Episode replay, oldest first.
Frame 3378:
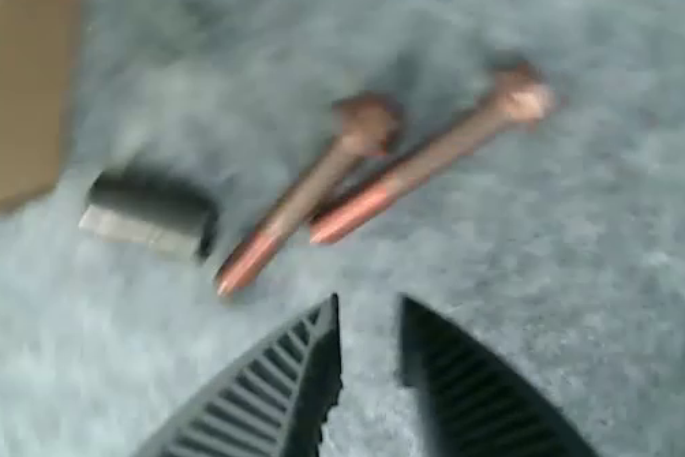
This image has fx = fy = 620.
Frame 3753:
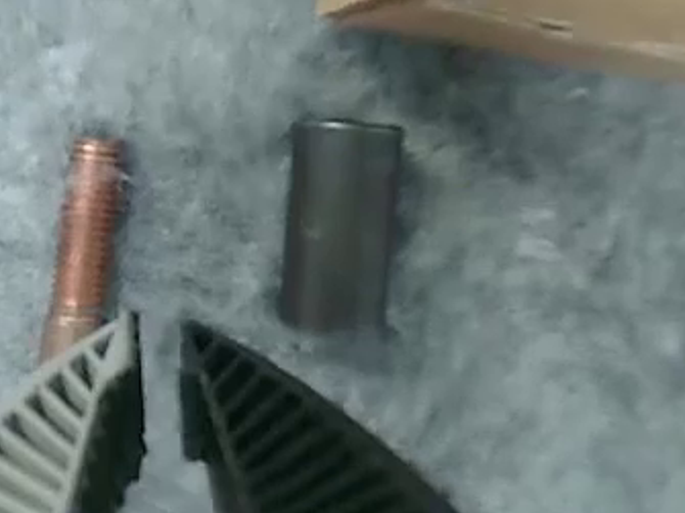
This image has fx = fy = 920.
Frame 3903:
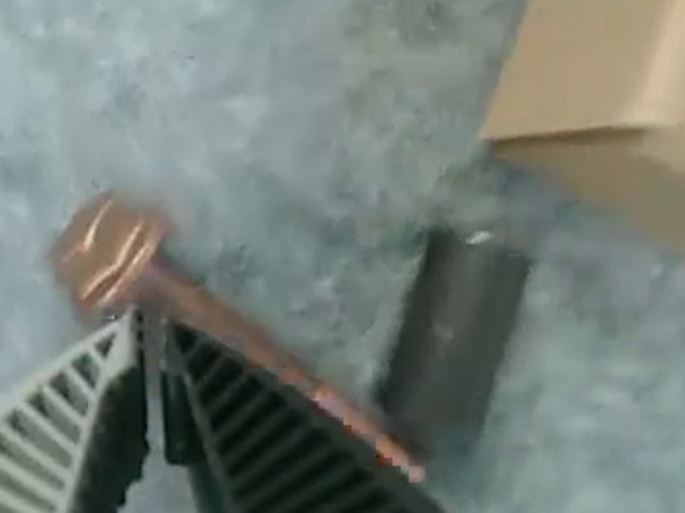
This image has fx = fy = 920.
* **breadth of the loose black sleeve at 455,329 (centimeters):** 1.8
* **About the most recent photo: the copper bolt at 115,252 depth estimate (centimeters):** 13.3
